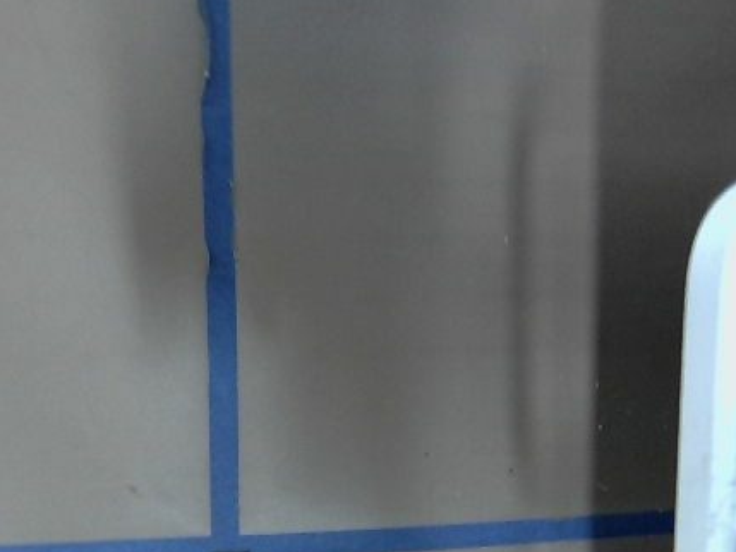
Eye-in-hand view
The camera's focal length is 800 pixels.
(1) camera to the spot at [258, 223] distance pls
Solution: 28.6 cm.
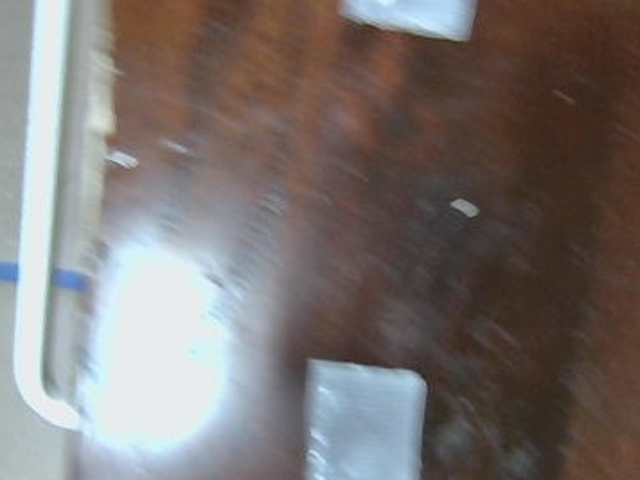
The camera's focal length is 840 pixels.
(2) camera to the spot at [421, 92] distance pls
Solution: 24.5 cm.
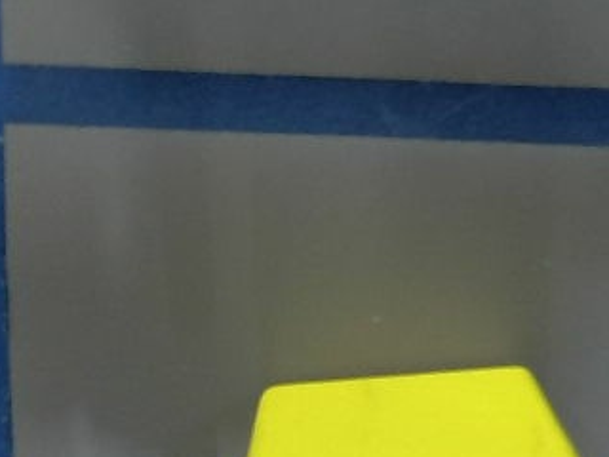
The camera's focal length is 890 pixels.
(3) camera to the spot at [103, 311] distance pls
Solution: 16.5 cm.
